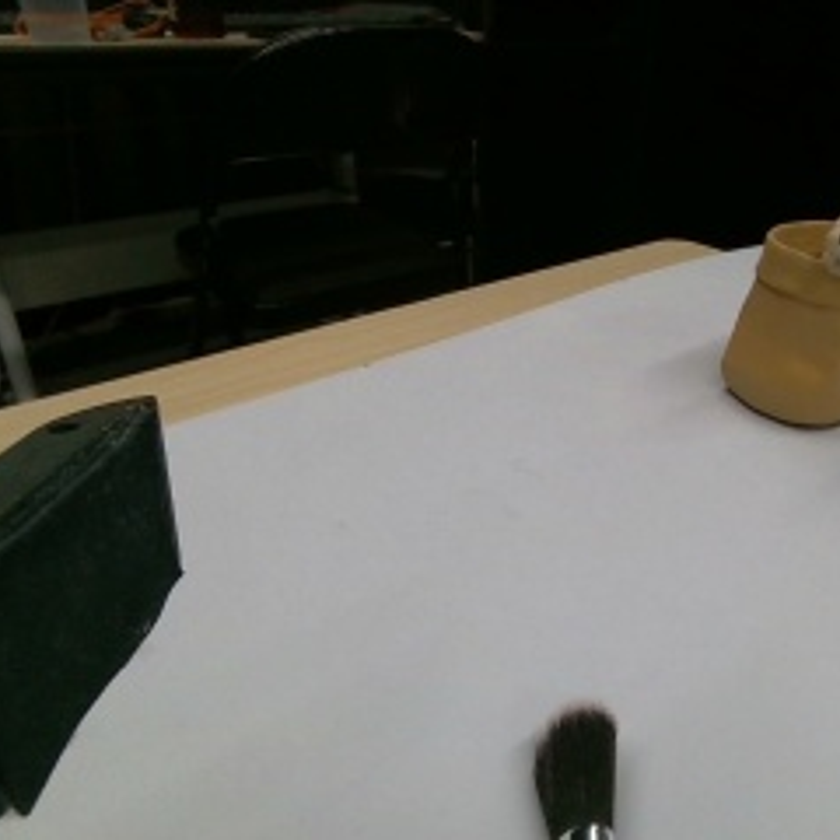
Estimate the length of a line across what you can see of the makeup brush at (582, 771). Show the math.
True span ≈ 1.9 cm
Edge pixels: (537, 771), (614, 771)
Span in the image = 614 - 537 = 77 px
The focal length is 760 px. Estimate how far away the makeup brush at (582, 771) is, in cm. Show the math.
Depth = focal length × true span / span in the image = 760 × 1.9 / 77 = 18.8 cm
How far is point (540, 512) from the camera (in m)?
0.296
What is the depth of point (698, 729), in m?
0.211
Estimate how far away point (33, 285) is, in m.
1.432
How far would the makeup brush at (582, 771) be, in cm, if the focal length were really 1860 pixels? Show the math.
Depth = focal length × true span / span in the image = 1860 × 1.9 / 77 = 45.9 cm
